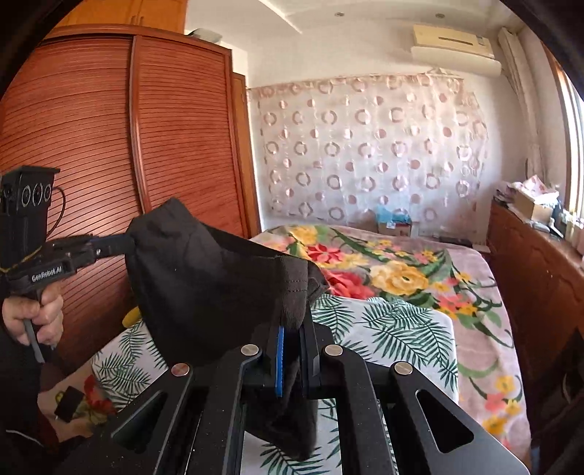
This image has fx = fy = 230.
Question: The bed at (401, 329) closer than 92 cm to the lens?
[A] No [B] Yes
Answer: [B]

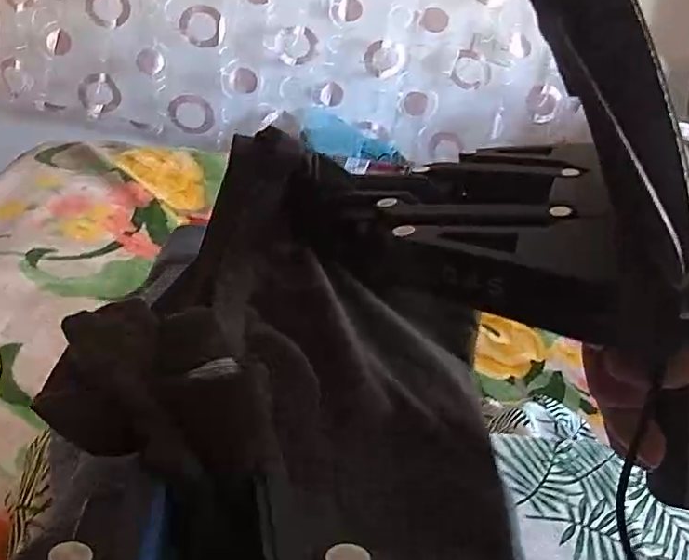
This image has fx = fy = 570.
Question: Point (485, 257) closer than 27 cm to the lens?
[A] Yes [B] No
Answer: [A]

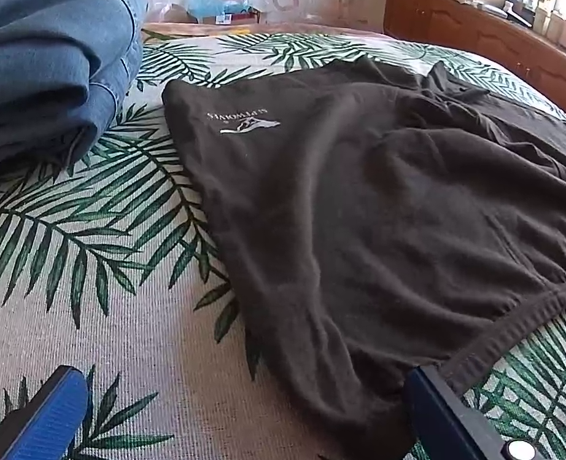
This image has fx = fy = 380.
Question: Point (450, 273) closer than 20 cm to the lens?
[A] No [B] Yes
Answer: [B]

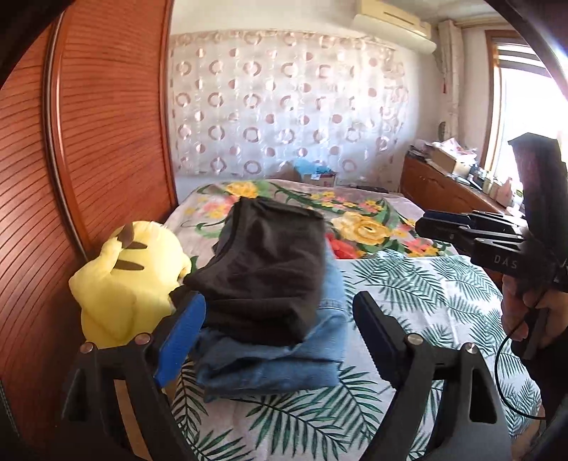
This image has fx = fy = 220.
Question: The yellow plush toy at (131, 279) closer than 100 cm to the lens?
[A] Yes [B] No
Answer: [A]

